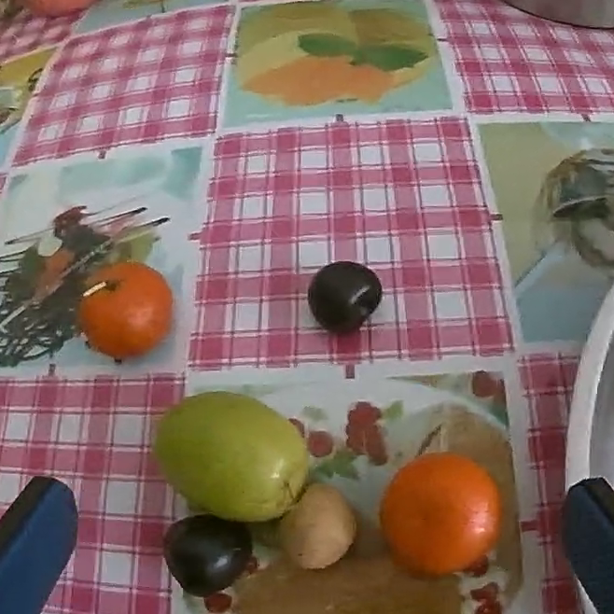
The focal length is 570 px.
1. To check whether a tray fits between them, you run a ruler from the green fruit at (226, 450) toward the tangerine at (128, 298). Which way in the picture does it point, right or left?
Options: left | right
left
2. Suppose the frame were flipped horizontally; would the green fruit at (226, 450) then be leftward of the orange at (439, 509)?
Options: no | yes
no
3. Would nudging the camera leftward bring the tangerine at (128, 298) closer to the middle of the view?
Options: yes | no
yes
